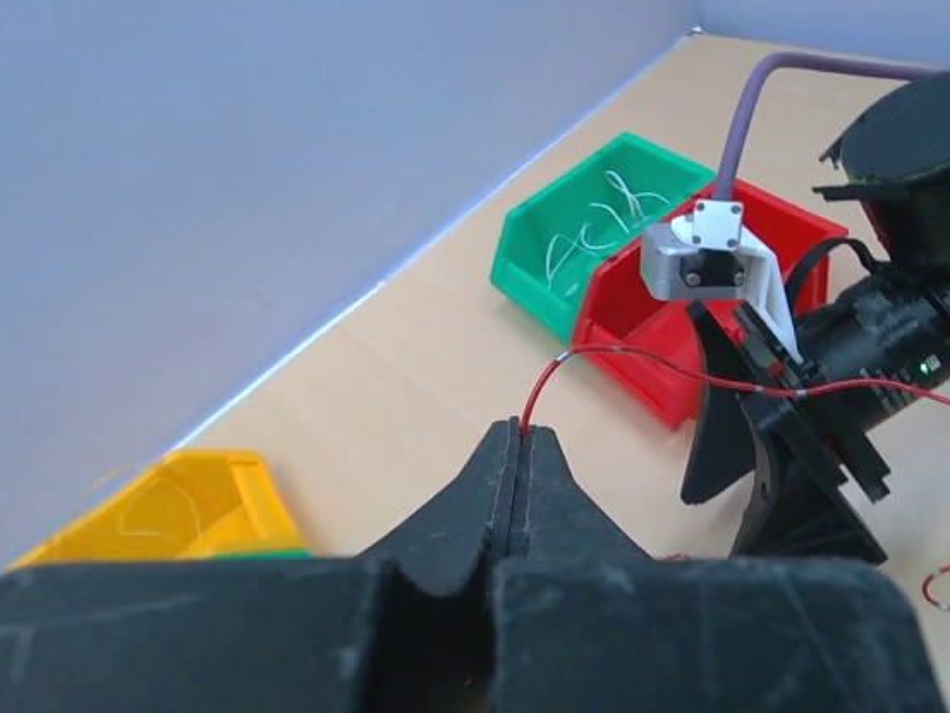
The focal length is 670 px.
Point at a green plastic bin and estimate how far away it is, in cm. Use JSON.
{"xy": [583, 217], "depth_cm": 62.2}
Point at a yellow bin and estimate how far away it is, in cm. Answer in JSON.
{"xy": [200, 504], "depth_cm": 52.9}
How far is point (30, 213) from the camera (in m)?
0.483
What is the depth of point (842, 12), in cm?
74.5
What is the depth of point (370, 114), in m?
0.628
